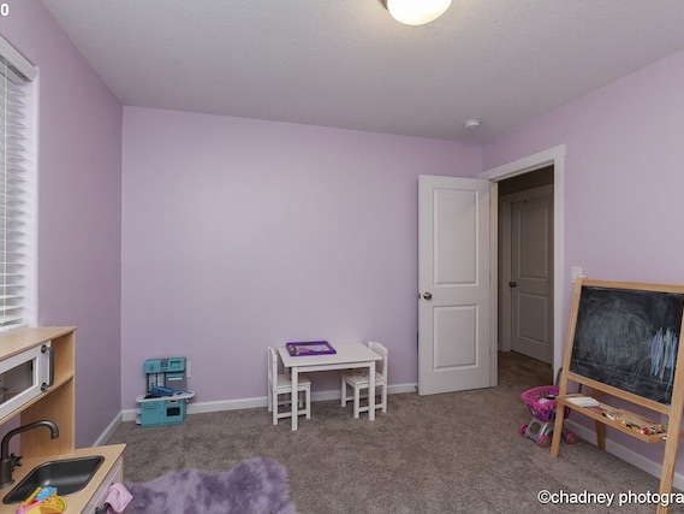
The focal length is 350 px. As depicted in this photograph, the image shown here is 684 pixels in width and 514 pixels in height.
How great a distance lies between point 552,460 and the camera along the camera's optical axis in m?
2.23

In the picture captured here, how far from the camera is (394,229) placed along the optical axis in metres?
3.36

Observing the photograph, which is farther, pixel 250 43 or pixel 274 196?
pixel 274 196

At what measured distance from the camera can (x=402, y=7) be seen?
1538 mm

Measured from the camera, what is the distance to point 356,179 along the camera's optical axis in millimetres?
3248

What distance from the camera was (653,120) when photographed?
2.12m

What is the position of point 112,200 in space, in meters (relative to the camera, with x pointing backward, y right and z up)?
(-2.54, -1.67, 0.41)

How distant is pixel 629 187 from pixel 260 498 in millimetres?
2841

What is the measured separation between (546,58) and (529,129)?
103 centimetres

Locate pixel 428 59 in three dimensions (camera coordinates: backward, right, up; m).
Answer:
(-2.10, 0.51, 1.17)

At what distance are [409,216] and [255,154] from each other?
1.52 m

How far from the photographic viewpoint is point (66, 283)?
6.32 ft

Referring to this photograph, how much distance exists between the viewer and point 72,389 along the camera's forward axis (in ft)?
4.62

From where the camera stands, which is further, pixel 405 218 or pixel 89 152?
pixel 405 218

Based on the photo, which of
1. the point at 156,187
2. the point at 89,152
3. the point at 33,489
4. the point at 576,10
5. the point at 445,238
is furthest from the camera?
the point at 445,238

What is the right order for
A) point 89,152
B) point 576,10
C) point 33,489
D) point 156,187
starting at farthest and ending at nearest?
point 156,187
point 89,152
point 576,10
point 33,489

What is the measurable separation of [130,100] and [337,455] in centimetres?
292

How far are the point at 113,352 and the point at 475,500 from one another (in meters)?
2.55

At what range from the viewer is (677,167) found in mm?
2003

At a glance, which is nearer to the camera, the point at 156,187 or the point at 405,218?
the point at 156,187

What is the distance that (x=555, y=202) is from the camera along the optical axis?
2785 millimetres

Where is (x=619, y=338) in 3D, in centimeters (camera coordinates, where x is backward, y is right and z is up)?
(-208, 162, -48)

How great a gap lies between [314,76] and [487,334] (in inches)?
109
